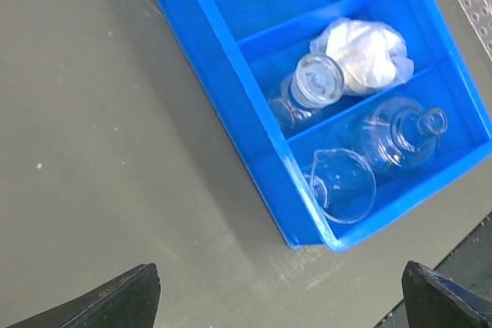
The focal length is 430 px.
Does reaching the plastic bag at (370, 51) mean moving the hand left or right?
Right

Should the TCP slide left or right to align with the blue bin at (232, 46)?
Left

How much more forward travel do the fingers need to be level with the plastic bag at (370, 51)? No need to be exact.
Approx. 27 centimeters

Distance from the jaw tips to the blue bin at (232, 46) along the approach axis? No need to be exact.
Approx. 20 centimeters

